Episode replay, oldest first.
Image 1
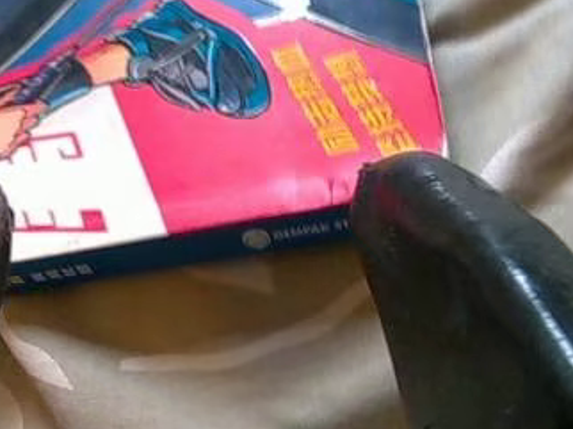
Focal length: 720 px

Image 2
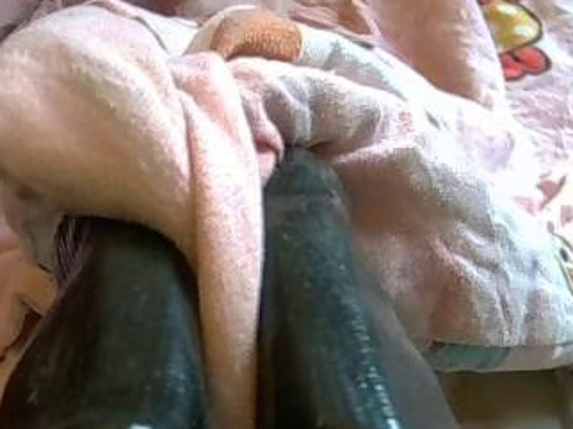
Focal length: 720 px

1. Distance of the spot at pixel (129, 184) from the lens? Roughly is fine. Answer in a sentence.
I'd say 6 centimetres.
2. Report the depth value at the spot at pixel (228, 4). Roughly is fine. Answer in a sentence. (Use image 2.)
It's about 56 centimetres away.
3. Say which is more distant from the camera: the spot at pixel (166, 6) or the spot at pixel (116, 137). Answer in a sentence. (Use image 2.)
The spot at pixel (166, 6) is further.
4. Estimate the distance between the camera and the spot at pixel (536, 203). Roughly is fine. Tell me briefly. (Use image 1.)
Roughly 13 centimetres from the viewpoint.
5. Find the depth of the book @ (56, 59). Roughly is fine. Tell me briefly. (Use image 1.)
Looks like 16 centimetres.
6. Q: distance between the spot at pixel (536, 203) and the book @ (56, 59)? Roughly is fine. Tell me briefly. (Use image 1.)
11 centimetres
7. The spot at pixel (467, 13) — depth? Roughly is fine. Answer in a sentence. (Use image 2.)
It's 57 centimetres away.
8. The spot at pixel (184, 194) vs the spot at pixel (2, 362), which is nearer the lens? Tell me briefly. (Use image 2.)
The spot at pixel (184, 194), it seems.
